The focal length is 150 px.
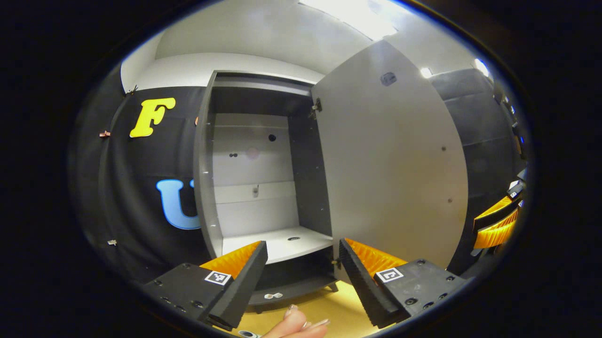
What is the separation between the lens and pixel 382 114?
27.6 centimetres

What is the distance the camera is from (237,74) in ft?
1.180

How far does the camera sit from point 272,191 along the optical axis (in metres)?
0.654

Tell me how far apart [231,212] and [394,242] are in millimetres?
577

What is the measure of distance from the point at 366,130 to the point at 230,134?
1.799ft

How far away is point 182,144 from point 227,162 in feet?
1.264

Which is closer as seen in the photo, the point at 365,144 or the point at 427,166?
the point at 427,166

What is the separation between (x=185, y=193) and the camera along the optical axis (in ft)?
2.013

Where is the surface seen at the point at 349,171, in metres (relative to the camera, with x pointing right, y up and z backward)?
(0.135, -0.003, -0.386)

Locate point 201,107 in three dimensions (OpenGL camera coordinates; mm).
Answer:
(-247, 180, -291)

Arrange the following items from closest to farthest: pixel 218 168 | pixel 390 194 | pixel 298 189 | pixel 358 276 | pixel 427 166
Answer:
pixel 358 276
pixel 427 166
pixel 390 194
pixel 218 168
pixel 298 189

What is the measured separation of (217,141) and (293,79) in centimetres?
41.9

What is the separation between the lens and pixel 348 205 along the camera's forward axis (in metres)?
0.397

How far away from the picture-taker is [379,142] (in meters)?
0.296

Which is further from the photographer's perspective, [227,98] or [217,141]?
[217,141]

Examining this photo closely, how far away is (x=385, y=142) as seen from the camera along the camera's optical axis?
28.2 centimetres

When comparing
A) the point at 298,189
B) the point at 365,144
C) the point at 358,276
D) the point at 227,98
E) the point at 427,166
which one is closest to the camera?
the point at 358,276

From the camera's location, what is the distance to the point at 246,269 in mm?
90

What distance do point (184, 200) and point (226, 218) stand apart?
310mm

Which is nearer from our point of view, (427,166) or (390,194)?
(427,166)

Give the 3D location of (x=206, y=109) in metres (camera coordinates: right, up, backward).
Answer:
(-0.245, 0.182, -0.312)

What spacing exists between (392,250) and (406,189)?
0.561ft

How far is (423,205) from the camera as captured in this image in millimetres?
209
